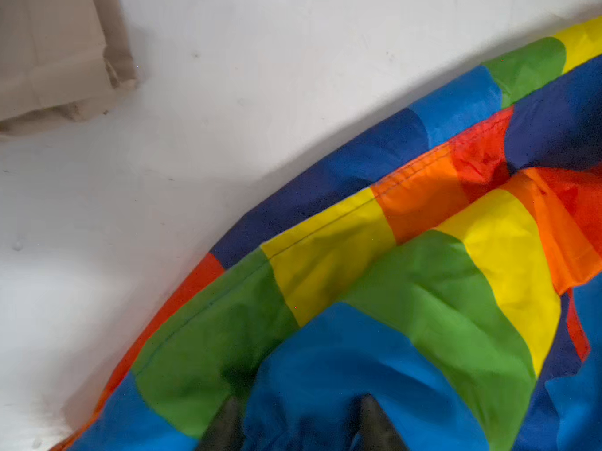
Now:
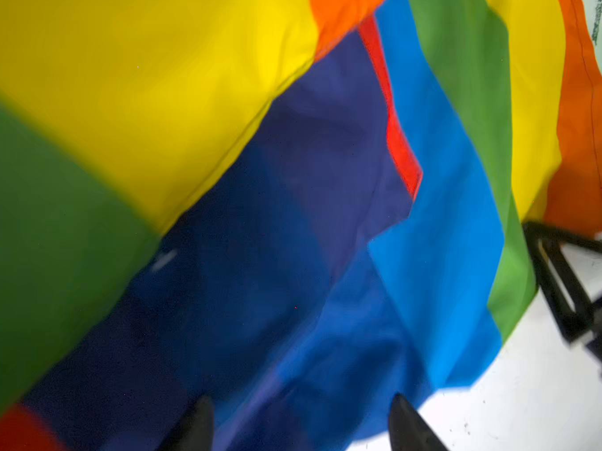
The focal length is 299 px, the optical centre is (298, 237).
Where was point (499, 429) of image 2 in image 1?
out of view
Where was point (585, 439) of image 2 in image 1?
out of view
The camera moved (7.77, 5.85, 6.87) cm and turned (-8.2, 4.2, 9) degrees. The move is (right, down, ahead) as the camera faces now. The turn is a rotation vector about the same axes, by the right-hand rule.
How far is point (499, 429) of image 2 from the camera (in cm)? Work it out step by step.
Match in image 1: out of view, so can't triangulate
Estimated depth ~ 26.9 cm
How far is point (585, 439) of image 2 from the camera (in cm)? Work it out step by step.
Match in image 1: out of view, so can't triangulate
Estimated depth ~ 35.8 cm
